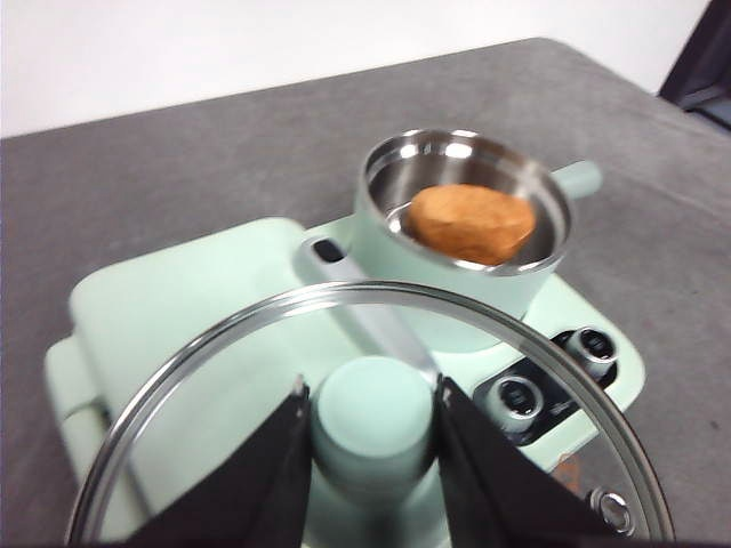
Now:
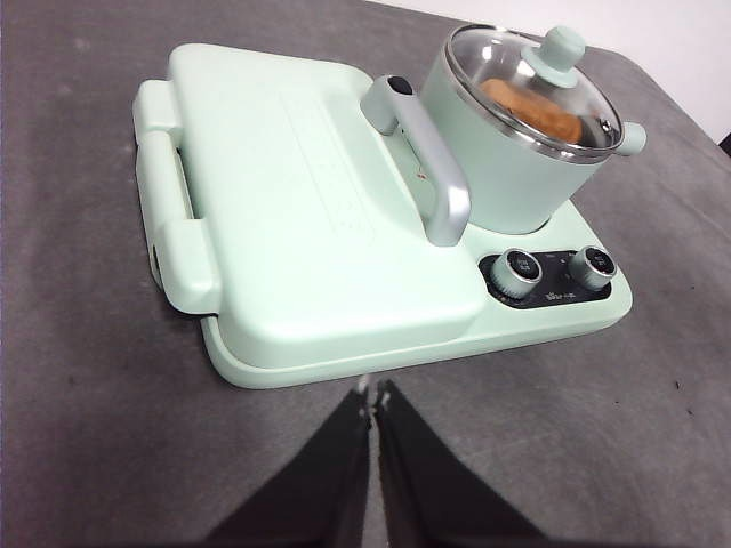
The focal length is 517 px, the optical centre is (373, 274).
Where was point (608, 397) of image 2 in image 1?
hidden
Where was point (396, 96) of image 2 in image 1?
[327, 266]
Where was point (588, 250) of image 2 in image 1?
[582, 335]
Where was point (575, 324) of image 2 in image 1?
[593, 432]
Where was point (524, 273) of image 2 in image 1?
[521, 407]
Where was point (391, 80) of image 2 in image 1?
[317, 246]
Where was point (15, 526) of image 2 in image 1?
out of view
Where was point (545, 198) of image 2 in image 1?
[517, 304]
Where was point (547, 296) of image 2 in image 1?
[553, 410]
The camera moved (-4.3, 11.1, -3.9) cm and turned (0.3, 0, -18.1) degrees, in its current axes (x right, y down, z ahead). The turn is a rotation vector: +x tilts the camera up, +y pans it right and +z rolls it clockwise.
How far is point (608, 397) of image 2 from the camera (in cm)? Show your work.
Match in image 1: hidden, so can't triangulate
Estimated depth ≈ 43.5 cm
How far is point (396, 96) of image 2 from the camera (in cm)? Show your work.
Match in image 1: (327, 266)
Lens distortion: small
Without the rotation = (327, 266) rotated by (-0.3, 0, 18.1) degrees = (331, 255)
Shift in y = 255 − 96 = 159 px
Pixels from centre = 255 − 274 = -19 px
Depth = (focal length × move down − pixels from centre × move ahead) ÷ shift = (517 × 11.1 − (-19) × (-3.9)) ÷ 159 = (5738.7 − 74.1) ÷ 159 = 5664.6 ÷ 159 = 35.6 cm
